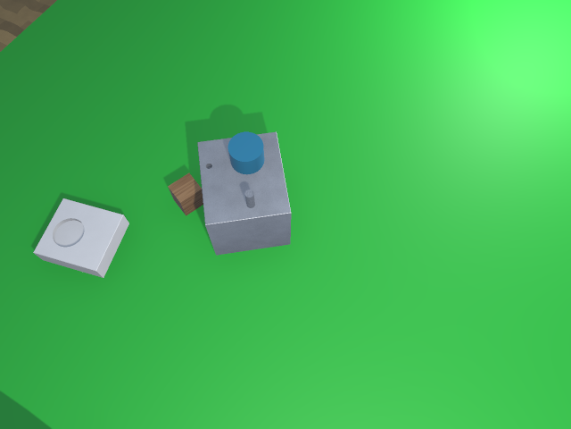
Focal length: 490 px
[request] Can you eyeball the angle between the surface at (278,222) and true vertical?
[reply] approximately 0°
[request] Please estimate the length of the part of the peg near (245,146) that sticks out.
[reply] approximately 2.3 centimetres
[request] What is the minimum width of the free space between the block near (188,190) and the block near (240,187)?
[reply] approximately 0.5 centimetres
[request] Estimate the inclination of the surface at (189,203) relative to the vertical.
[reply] approximately 1°
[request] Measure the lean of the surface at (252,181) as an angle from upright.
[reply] approximately 90°
